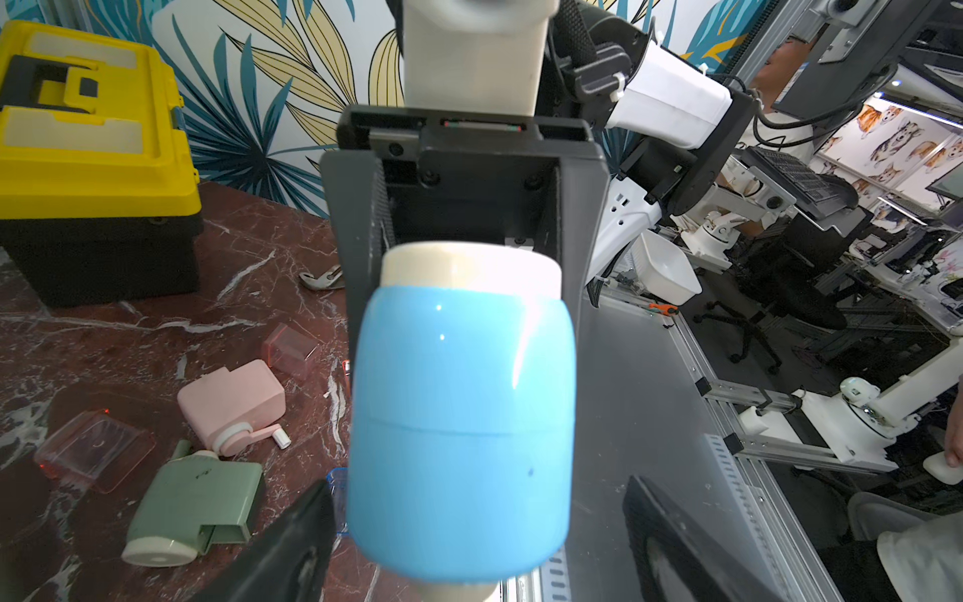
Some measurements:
In which direction and by how much should the end effector translate sideways to align with the green sharpener at pixel x=202, y=498, in mm? Roughly is fine.
Answer: left by 238 millimeters
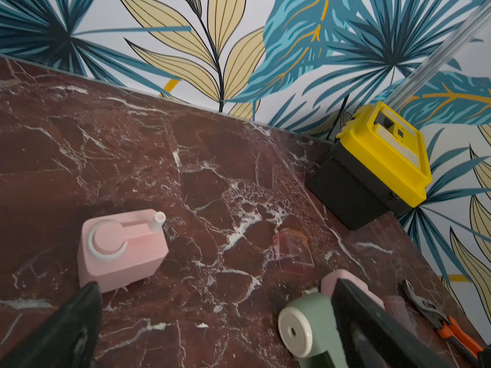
In which direction and by how much should the end effector translate sideways to align with the pink sharpener at pixel x=123, y=251, in mm? Roughly is fine.
Answer: left by 90 millimeters
